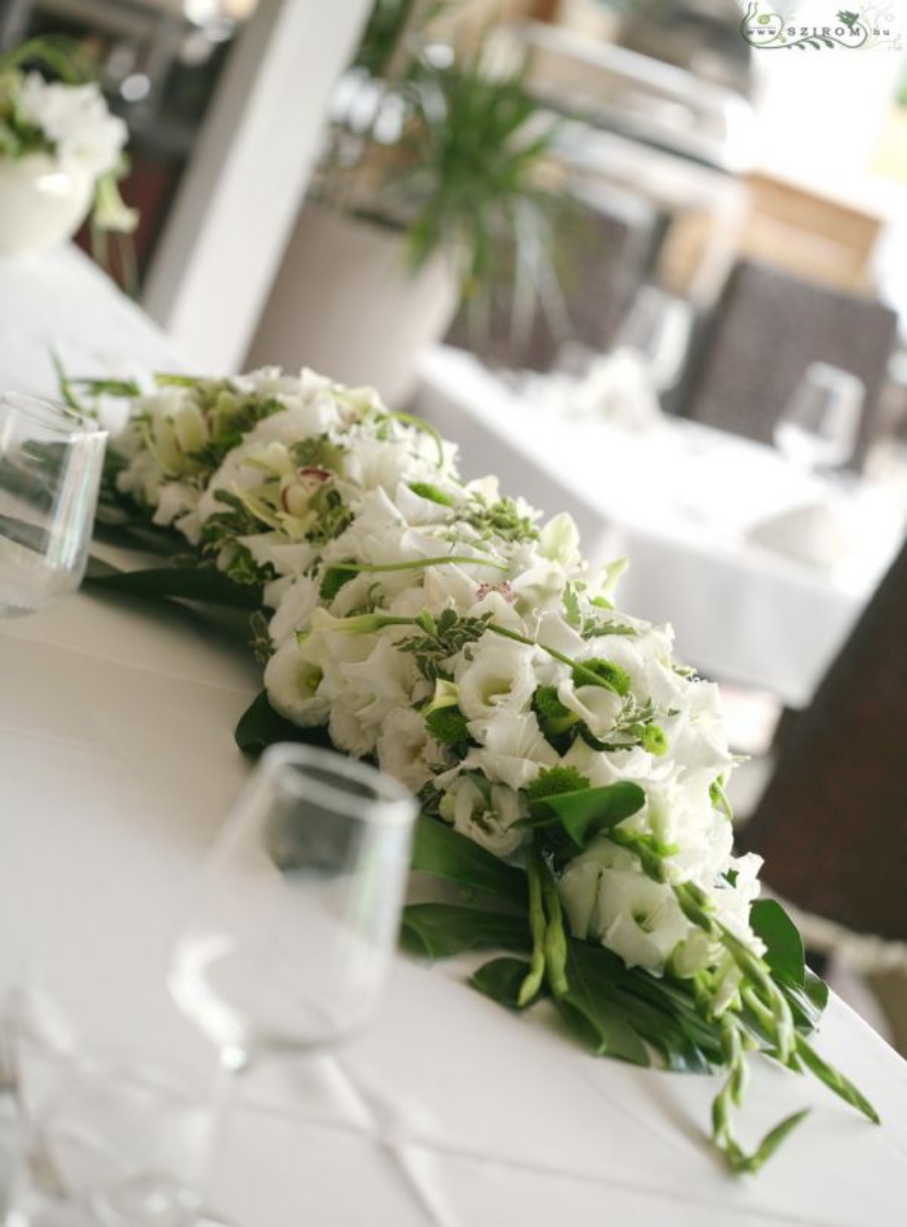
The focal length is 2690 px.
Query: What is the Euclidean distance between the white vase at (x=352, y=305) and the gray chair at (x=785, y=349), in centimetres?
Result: Best guess: 76 centimeters.
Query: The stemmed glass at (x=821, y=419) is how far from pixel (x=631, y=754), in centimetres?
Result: 183 centimeters
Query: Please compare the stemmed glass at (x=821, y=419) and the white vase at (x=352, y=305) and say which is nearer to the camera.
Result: The stemmed glass, by the look of it.
